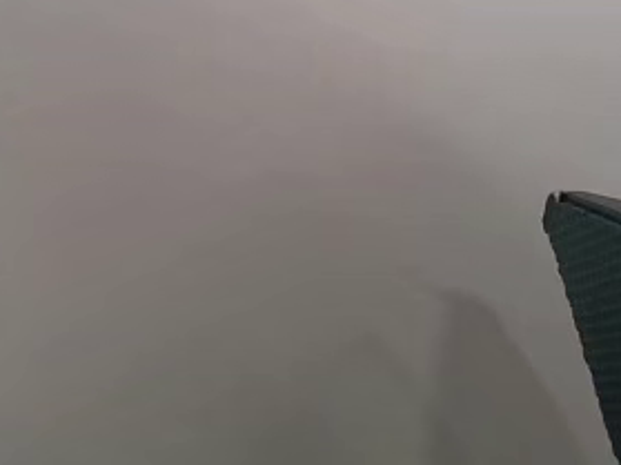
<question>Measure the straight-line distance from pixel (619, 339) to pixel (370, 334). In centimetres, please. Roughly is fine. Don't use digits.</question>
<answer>Three centimetres.</answer>
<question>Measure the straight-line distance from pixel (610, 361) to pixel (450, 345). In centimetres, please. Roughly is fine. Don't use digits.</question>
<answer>Two centimetres.</answer>
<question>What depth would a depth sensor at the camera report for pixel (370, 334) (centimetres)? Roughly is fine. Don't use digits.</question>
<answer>Eleven centimetres.</answer>
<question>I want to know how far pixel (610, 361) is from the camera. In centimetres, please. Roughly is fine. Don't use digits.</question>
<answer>Nine centimetres.</answer>
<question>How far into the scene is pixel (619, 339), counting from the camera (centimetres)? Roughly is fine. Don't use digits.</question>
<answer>Nine centimetres.</answer>
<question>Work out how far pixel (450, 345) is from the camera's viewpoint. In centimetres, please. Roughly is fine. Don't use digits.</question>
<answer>Eleven centimetres.</answer>
